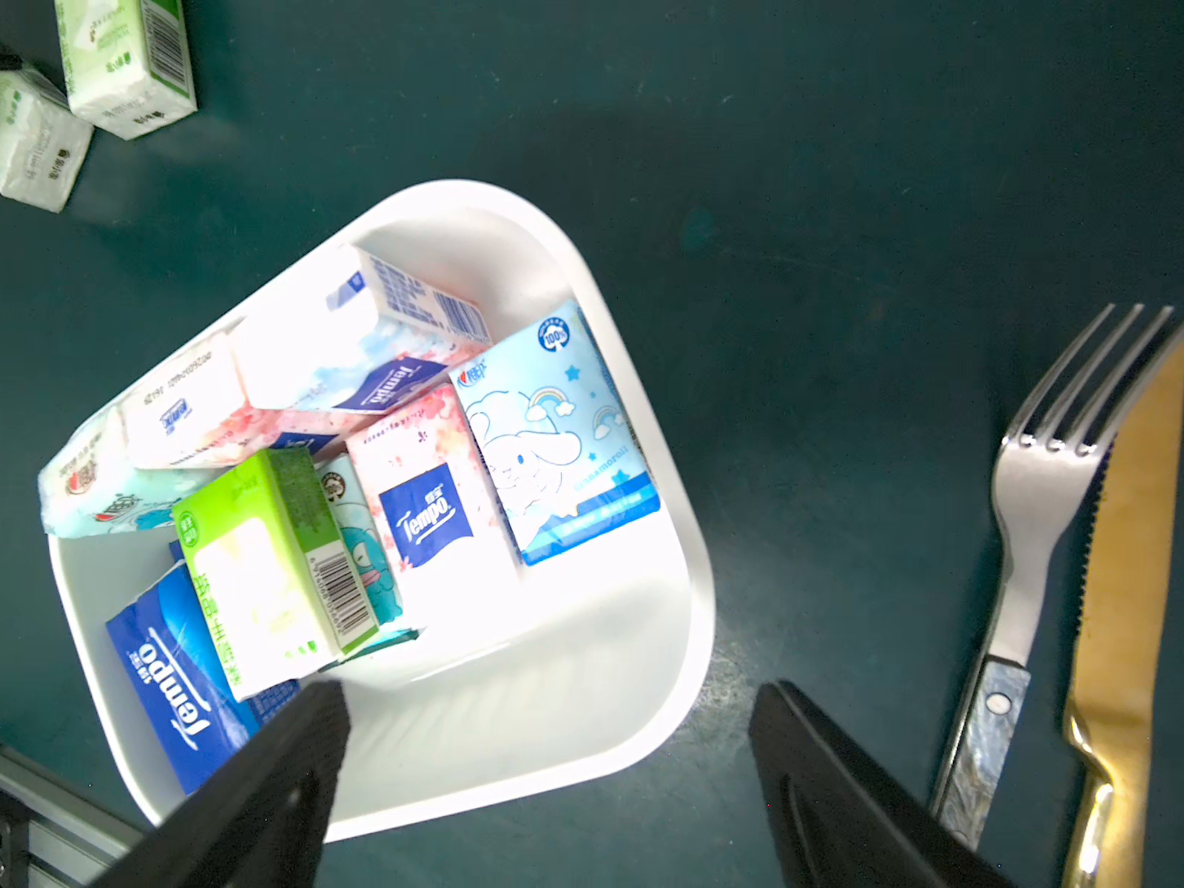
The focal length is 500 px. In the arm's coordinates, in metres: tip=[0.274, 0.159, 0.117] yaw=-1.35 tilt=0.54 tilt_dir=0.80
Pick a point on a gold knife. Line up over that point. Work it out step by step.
Gold knife: at (1117, 716)
Going straight down, the gripper lands at: (628, 568)
Gap right in the picture ≈ 0.150 m
Gap up in the picture ≈ -0.030 m
Picture right, in the arm's axes = (cos(yaw), sin(yaw)) = (cos(-1.35), sin(-1.35)) = (0.219, -0.976)
Picture up, in the arm's axes = (-sin(yaw), cos(yaw)) = (0.976, 0.219)
Move = gap right × picture right + gap up × picture up = 0.150 × (0.219, -0.976) + (-0.030) × (0.976, 0.219) = (0.004, -0.153) m
Target = tip + move = (0.274, 0.159) + (0.004, -0.153) = (0.278, 0.006) m
Distance to move = √(0.004² + (-0.153)²) = 0.153 m
Lined up before moving (within 0.02 m)? 0.153 ≥ 0.02, so no
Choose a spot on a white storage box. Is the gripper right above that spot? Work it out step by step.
White storage box: at (495, 710)
Going straight down, the gripper lands at: (628, 568)
Gap right in the picture ≈ -0.047 m
Gap up in the picture ≈ -0.050 m
Picture right, in the arm's axes = (cos(yaw), sin(yaw)) = (cos(-1.35), sin(-1.35)) = (0.219, -0.976)
Picture up, in the arm's axes = (-sin(yaw), cos(yaw)) = (0.976, 0.219)
Move = gap right × picture right + gap up × picture up = -0.047 × (0.219, -0.976) + (-0.050) × (0.976, 0.219) = (-0.059, 0.035) m
Target = tip + move = (0.274, 0.159) + (-0.059, 0.035) = (0.215, 0.194) m
Distance to move = √((-0.059)² + 0.035²) = 0.069 m
Lined up (within 0.02 m)? 0.069 ≥ 0.02, so no
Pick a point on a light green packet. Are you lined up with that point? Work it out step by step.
Light green packet: at (120, 38)
Going straight down, the gripper lands at: (628, 568)
Gap right in the picture ≈ -0.229 m
Gap up in the picture ≈ 0.216 m
Picture right, in the arm's axes = (cos(yaw), sin(yaw)) = (cos(-1.35), sin(-1.35)) = (0.219, -0.976)
Picture up, in the arm's axes = (-sin(yaw), cos(yaw)) = (0.976, 0.219)
Move = gap right × picture right + gap up × picture up = -0.229 × (0.219, -0.976) + 0.216 × (0.976, 0.219) = (0.161, 0.271) m
Target = tip + move = (0.274, 0.159) + (0.161, 0.271) = (0.435, 0.430) m
Distance to move = √(0.161² + 0.271²) = 0.315 m
Lined up (within 0.02 m)? 0.315 ≥ 0.02, so no
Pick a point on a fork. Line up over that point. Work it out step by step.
Fork: at (1048, 457)
Going straight down, the gripper lands at: (628, 568)
Gap right in the picture ≈ 0.130 m
Gap up in the picture ≈ 0.046 m
Picture right, in the arm's axes = (cos(yaw), sin(yaw)) = (cos(-1.35), sin(-1.35)) = (0.219, -0.976)
Picture up, in the arm's axes = (-sin(yaw), cos(yaw)) = (0.976, 0.219)
Move = gap right × picture right + gap up × picture up = 0.130 × (0.219, -0.976) + 0.046 × (0.976, 0.219) = (0.073, -0.117) m
Target = tip + move = (0.274, 0.159) + (0.073, -0.117) = (0.347, 0.042) m
Distance to move = √(0.073² + (-0.117)²) = 0.138 m
Lined up before moving (within 0.02 m)? 0.138 ≥ 0.02, so no
